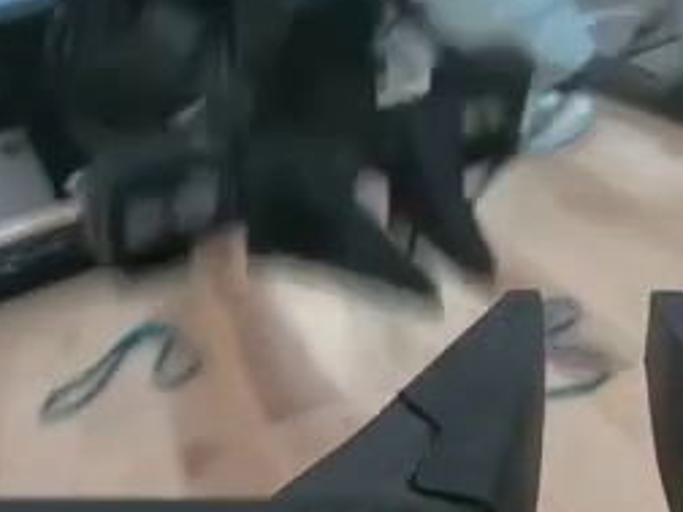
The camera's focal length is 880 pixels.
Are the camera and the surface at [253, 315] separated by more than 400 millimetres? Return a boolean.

true

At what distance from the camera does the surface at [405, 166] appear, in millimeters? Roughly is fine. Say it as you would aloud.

three hundred forty millimetres

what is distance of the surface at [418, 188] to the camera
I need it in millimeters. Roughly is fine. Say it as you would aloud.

three hundred thirty-two millimetres

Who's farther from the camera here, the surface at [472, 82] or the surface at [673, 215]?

the surface at [673, 215]

